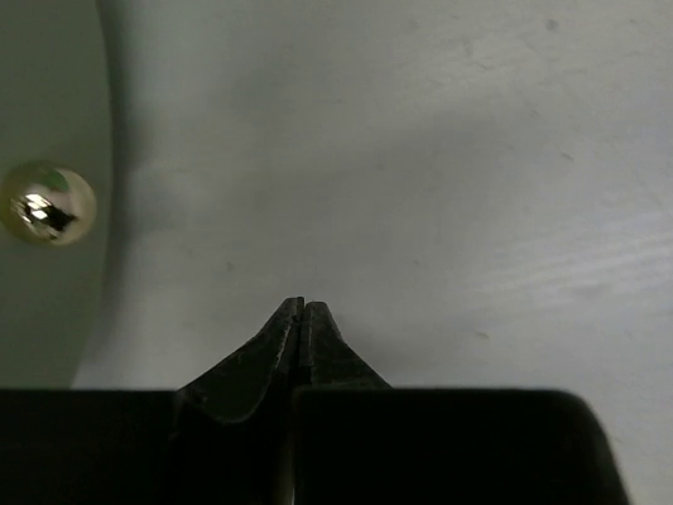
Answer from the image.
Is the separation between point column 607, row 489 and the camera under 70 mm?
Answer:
Yes.
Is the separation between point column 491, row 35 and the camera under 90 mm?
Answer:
No.
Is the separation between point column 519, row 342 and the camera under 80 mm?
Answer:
No.
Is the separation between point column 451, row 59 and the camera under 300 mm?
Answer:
Yes.
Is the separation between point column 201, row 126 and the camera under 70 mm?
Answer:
No.
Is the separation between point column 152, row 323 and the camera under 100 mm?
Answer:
No.
